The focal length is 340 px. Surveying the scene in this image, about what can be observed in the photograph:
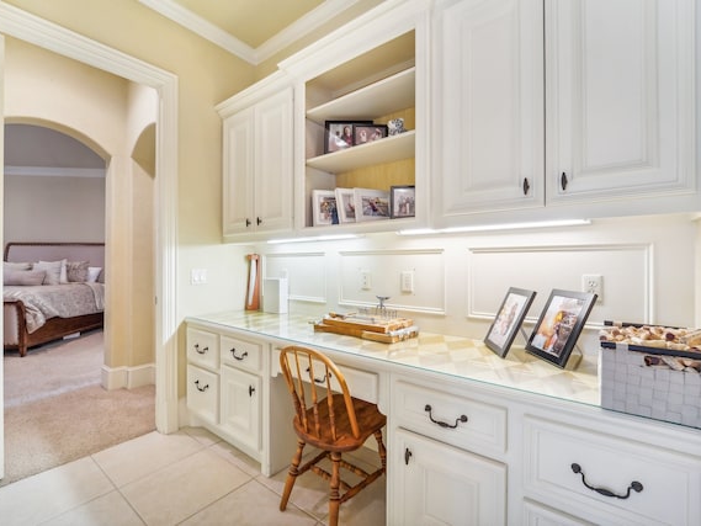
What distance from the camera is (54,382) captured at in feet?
11.2

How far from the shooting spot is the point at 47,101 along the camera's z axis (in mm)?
2835

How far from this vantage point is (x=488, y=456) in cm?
109

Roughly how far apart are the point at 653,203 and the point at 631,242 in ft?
1.10

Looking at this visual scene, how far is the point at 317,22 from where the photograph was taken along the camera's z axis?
2.40 meters

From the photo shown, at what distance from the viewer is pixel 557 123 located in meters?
1.18

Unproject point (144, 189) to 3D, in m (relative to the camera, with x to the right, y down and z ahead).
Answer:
(-2.02, -0.72, 3.35)

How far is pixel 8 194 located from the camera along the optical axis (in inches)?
266

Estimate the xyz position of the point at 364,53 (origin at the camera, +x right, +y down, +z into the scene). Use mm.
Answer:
(71, -1075, 1734)

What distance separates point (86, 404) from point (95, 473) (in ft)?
3.96

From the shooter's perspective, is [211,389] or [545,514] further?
[211,389]

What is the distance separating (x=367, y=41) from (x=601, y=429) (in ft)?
6.05

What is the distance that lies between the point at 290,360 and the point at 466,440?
91 centimetres

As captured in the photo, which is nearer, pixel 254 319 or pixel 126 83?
pixel 254 319

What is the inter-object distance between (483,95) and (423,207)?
1.63 feet

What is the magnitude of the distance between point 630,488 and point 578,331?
0.47 m

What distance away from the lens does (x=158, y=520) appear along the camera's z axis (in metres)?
1.58

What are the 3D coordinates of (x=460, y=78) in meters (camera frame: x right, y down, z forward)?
(0.46, -0.77, 1.39)

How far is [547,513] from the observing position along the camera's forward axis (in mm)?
980

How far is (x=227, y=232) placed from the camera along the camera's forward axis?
2577 mm

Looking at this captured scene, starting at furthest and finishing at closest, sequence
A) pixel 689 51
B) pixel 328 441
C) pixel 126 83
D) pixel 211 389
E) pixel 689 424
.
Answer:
1. pixel 126 83
2. pixel 211 389
3. pixel 328 441
4. pixel 689 51
5. pixel 689 424

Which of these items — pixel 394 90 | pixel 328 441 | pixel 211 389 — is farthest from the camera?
pixel 211 389
